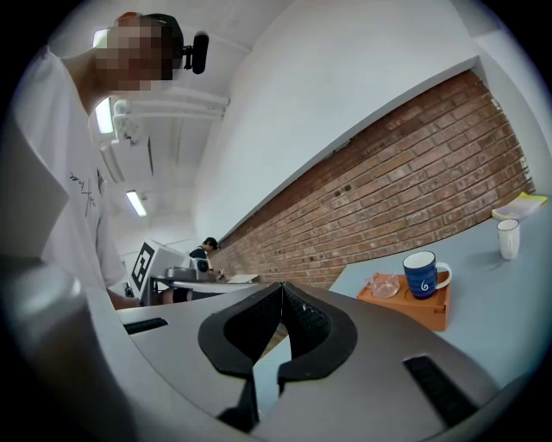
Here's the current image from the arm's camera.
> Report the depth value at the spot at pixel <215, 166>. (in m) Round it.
1.71 m
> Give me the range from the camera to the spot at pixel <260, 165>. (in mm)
981 mm
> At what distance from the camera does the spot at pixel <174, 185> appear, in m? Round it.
2.64 m
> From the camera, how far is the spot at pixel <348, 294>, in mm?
467 mm
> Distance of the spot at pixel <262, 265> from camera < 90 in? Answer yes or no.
yes
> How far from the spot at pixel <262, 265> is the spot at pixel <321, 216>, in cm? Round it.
99 cm
